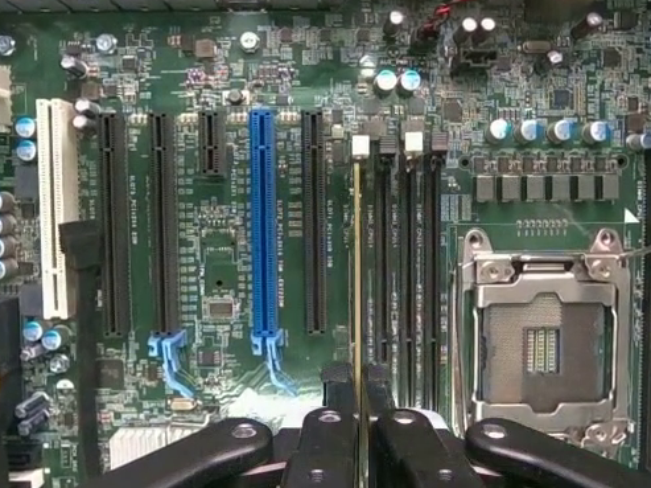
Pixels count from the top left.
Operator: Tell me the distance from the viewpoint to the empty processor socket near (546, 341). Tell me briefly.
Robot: I'd estimate 0.220 m.
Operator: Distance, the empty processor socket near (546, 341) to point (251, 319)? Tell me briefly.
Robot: ~0.124 m
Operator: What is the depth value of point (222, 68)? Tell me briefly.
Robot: Its depth is about 0.211 m.
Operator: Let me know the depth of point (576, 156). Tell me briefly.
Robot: Its depth is about 0.214 m.
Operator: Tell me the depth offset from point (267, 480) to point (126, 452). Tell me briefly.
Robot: Point (126, 452) is 0.117 m farther back.
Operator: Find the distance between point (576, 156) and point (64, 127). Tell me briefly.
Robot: Around 0.207 m, point to point.
